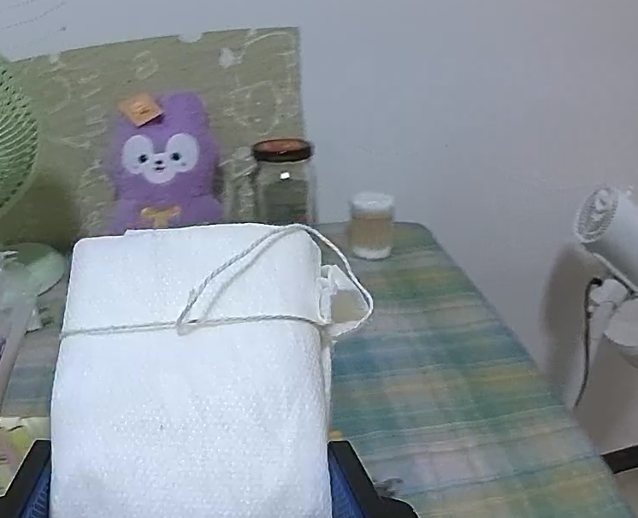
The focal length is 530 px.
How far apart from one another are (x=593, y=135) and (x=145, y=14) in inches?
28.36

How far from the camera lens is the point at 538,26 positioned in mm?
712

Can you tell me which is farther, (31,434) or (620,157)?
(620,157)

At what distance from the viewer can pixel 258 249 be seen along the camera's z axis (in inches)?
5.31

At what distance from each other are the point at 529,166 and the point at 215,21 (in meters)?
0.521

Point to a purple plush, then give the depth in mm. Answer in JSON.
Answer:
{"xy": [165, 175], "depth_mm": 616}

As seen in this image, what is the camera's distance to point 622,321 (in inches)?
28.48

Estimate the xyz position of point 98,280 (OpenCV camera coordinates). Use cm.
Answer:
(-5.6, 0.5, 12.6)

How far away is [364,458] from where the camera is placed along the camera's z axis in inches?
14.35

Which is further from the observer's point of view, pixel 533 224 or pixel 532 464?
pixel 533 224

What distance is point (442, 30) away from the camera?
69.4cm

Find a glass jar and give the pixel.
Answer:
[283, 179]

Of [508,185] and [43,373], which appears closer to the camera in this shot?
[43,373]

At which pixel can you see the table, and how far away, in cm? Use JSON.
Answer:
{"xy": [494, 346], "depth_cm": 49.9}

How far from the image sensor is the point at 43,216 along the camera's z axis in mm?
695

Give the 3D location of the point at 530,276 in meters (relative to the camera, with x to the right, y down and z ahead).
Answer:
(0.380, 0.022, 0.886)

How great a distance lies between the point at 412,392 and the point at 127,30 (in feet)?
1.832

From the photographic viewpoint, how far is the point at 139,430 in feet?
0.340

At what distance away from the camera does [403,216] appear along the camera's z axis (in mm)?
799

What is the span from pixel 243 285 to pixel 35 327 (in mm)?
485
